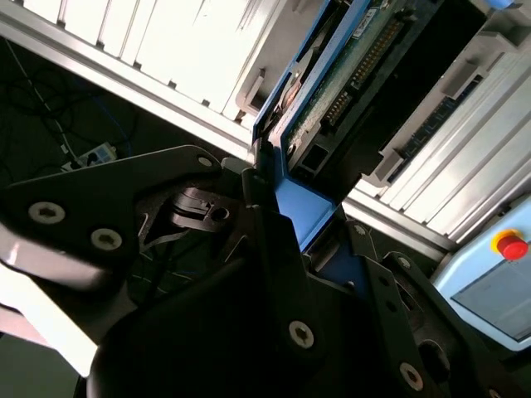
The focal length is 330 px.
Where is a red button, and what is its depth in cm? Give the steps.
Pixel: (513, 248)
Edge pixels: (512, 235), (512, 259)
Apparent size = 259 - 235 = 24 px
Actual size: about 2.9 cm
Distance from the camera = focal length * actual size / apparent size = 330 * 2.9 / 24 = 39.9 cm
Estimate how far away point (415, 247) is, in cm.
45.4
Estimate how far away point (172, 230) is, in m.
0.105
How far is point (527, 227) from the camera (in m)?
0.395
